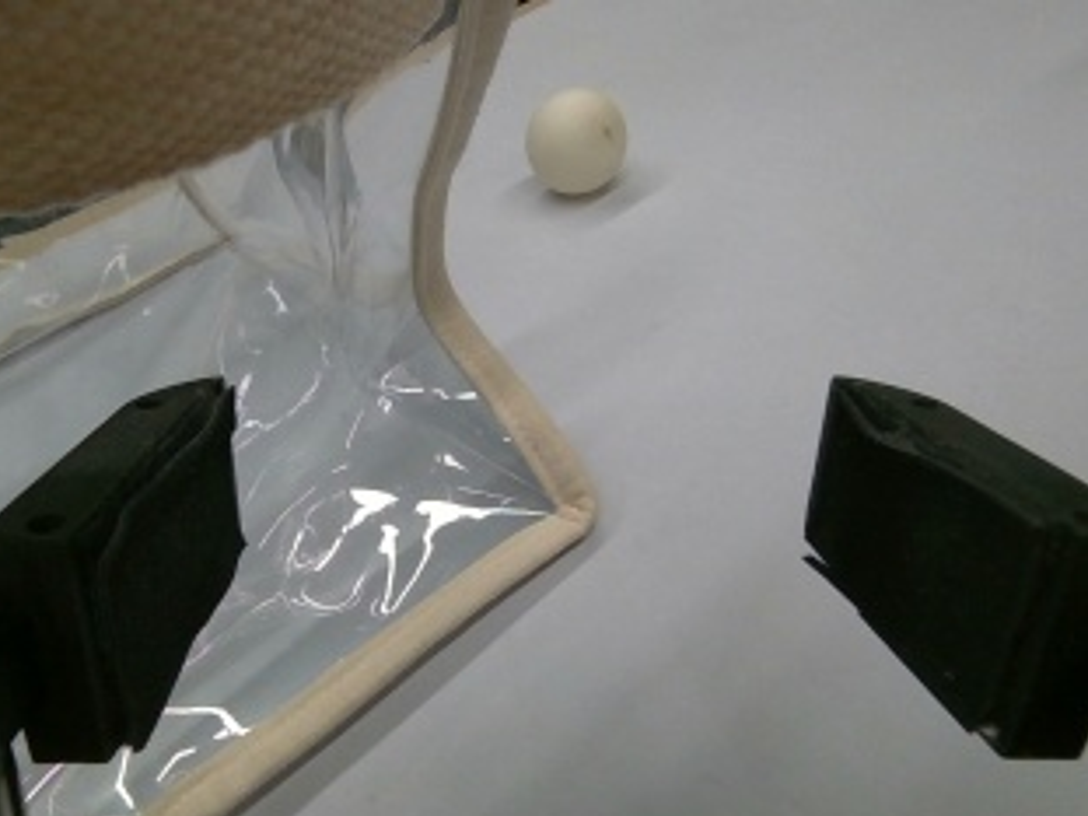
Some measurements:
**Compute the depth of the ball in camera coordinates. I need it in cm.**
28.9 cm

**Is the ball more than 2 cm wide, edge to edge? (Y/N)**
Y

